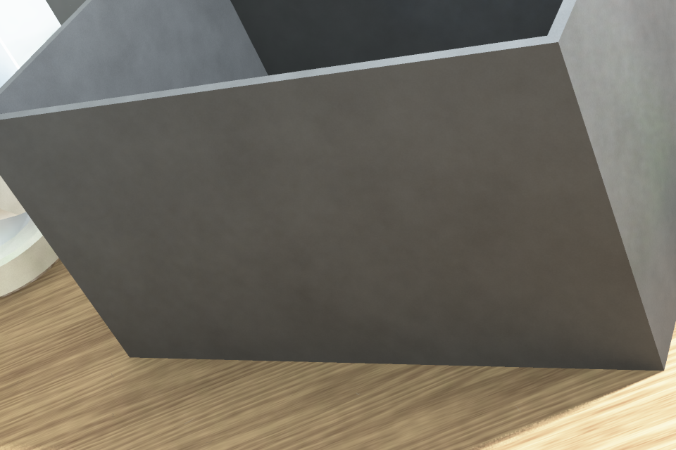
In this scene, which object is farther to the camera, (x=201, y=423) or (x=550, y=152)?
(x=201, y=423)

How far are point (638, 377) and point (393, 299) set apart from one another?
14.8 cm

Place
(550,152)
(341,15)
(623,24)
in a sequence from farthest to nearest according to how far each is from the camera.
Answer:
(341,15), (623,24), (550,152)

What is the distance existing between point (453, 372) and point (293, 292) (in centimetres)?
11.1

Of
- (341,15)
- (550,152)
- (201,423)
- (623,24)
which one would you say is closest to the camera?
(550,152)

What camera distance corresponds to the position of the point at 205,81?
907 millimetres

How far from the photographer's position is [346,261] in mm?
654

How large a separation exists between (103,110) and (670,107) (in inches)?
13.20

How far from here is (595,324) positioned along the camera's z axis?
610mm

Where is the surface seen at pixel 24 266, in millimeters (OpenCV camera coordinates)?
(-274, 37, 958)

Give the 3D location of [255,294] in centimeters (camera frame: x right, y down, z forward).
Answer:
(-5.3, 4.5, 71.1)

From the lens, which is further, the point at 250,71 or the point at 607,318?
the point at 250,71

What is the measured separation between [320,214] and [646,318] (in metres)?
0.190

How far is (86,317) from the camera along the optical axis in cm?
89.2

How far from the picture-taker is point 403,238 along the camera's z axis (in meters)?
0.621

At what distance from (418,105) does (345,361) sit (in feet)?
0.761

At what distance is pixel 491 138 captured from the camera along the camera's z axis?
54.7cm

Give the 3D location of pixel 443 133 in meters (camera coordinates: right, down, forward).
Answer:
(0.053, -0.046, 0.557)

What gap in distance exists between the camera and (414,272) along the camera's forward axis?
0.638 m

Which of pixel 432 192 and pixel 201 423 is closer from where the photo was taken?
pixel 432 192

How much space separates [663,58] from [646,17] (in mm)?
37

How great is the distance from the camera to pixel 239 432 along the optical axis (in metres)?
0.713

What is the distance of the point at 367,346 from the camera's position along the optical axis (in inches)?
27.72
